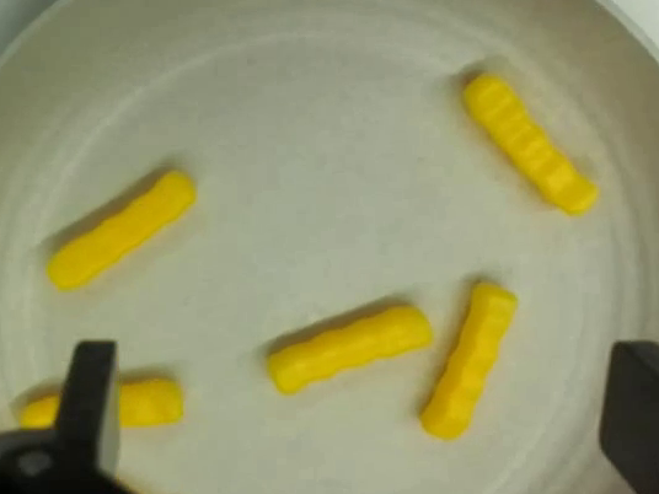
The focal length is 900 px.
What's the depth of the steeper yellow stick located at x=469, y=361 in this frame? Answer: Approx. 304 mm.
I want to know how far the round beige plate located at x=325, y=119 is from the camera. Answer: Approx. 286 mm.
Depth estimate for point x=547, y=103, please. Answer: Approx. 293 mm.
